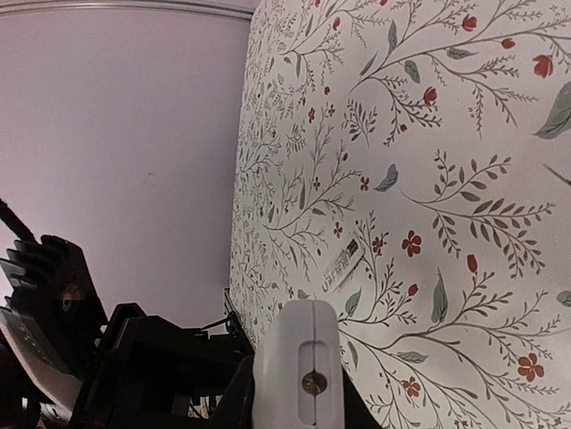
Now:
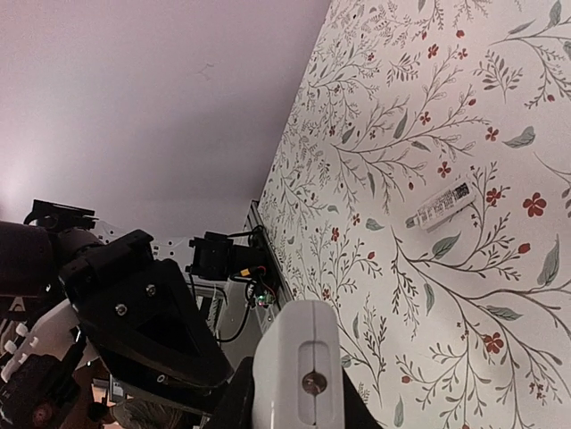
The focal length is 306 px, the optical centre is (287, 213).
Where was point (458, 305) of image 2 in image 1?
[375, 356]
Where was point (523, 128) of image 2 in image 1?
[387, 168]
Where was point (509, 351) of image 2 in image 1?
[427, 393]
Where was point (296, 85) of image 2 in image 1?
[234, 171]
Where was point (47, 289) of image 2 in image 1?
moved
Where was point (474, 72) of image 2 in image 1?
[342, 126]
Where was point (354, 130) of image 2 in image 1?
[274, 208]
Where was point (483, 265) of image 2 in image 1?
[384, 315]
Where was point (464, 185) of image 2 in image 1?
[353, 241]
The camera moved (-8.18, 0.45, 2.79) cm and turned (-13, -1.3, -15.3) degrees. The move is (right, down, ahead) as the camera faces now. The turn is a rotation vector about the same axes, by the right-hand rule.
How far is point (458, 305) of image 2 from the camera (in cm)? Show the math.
In image 1: (375, 356)
Lens distortion: too large to triangulate
Depth ≈ 19.9 cm
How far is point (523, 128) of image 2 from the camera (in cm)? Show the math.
In image 1: (387, 168)
Lens distortion: too large to triangulate
Depth ≈ 16.8 cm
